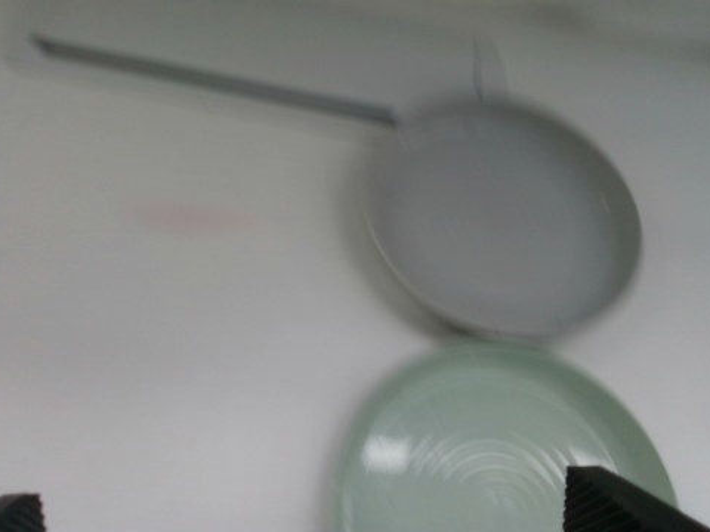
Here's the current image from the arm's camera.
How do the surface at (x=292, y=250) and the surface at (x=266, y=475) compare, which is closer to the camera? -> The surface at (x=266, y=475)
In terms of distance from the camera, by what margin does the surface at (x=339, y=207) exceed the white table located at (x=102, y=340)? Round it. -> 6 centimetres
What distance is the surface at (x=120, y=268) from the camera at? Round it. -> 37 centimetres
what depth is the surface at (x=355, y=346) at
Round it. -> 37 centimetres
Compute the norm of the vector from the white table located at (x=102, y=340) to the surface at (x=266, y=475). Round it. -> 11 centimetres
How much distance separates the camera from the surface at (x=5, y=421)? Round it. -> 33 centimetres
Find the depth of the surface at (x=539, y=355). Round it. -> 38 centimetres
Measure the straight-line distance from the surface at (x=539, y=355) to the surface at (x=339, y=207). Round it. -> 15 centimetres
